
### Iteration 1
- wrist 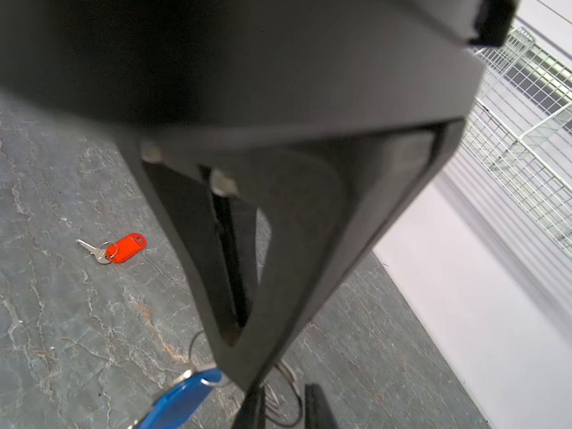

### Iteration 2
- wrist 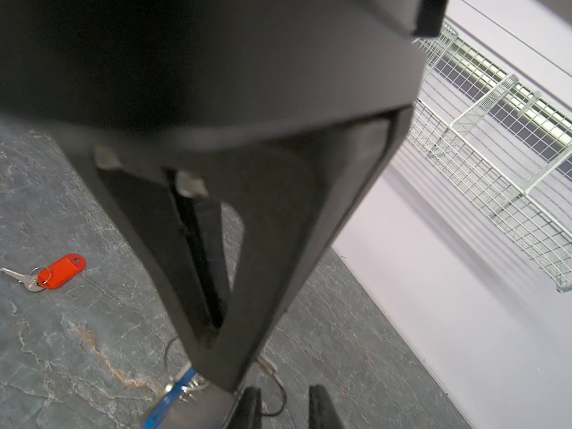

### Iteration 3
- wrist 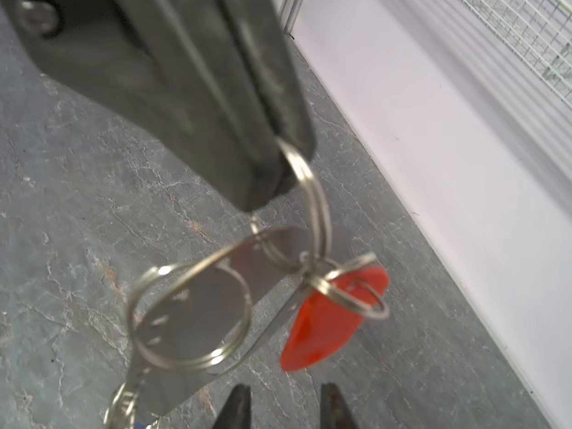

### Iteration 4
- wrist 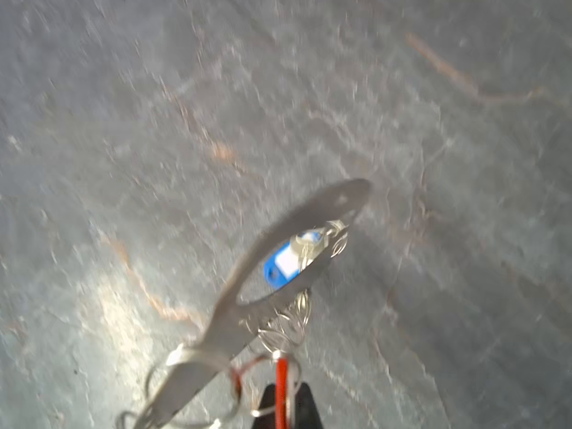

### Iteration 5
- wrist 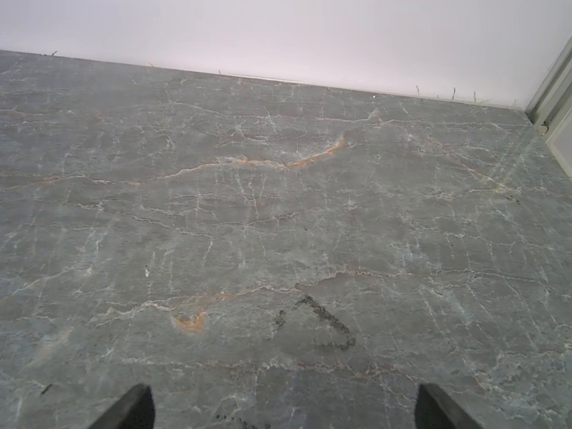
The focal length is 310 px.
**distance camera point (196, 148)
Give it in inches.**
That's 11.7 inches.

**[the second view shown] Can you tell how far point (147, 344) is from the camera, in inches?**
Roughly 12.6 inches.

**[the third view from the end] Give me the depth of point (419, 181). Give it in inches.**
That's 21.7 inches.

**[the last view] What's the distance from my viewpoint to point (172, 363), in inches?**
I'd say 6.7 inches.

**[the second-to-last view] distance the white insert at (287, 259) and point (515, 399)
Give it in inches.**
approx 6.3 inches

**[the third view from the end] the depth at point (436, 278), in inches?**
18.8 inches.

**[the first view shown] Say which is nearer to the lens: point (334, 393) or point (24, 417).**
I'd say point (24, 417).

